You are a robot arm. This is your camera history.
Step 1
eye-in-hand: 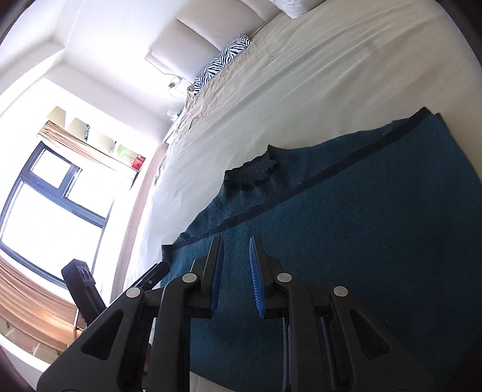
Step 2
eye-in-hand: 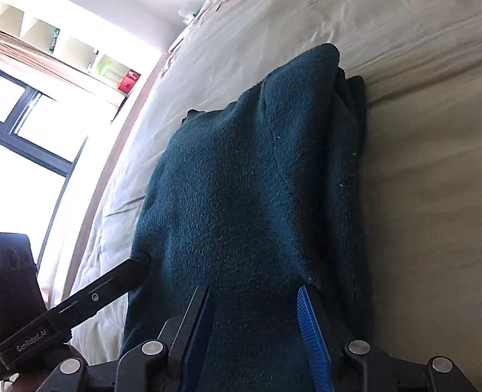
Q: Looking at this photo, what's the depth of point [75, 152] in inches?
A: 96.8
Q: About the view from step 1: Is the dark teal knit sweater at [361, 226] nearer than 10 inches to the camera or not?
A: Yes.
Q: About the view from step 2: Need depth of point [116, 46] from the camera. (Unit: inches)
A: 79.5
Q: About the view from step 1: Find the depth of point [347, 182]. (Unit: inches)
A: 5.8
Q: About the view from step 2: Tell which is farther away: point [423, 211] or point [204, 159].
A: point [204, 159]
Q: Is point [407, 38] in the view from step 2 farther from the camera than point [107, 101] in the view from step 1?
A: No.
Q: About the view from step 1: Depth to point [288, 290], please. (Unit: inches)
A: 2.6
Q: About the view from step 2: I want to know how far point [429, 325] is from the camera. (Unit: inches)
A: 3.5
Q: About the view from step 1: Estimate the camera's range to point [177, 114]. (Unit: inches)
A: 78.7
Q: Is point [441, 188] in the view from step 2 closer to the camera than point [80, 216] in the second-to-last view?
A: Yes.
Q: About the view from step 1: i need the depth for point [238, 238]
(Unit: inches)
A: 8.9
